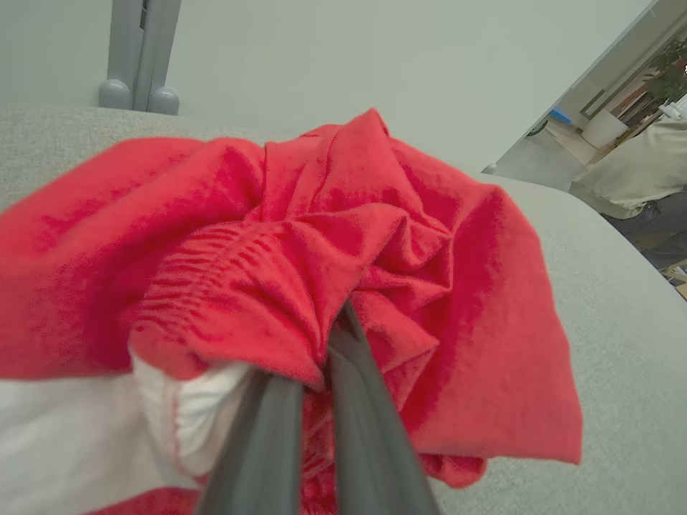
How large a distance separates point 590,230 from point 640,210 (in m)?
1.20

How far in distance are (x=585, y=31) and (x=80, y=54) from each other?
0.97 meters

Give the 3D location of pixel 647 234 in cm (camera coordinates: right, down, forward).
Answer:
(126.5, -9.4, 156.7)

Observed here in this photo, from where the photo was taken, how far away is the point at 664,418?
0.33 metres

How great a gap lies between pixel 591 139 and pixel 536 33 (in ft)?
11.49

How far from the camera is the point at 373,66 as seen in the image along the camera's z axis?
62.7 centimetres

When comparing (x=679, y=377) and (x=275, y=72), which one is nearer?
(x=679, y=377)

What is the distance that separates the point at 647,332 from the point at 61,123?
623mm

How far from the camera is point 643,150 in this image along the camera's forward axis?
60.22 inches

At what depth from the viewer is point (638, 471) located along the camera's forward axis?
0.26 meters

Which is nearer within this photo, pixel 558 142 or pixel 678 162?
pixel 678 162

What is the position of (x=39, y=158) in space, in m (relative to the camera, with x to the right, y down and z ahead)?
(-0.173, -0.057, 0.178)

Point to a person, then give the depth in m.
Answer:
(661, 168), 1.475 m

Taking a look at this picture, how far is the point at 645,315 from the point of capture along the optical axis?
48.5 cm

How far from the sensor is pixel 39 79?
396 mm

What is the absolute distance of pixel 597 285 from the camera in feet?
1.51

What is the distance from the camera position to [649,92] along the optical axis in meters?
3.27

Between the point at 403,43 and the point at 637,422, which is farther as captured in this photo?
the point at 403,43
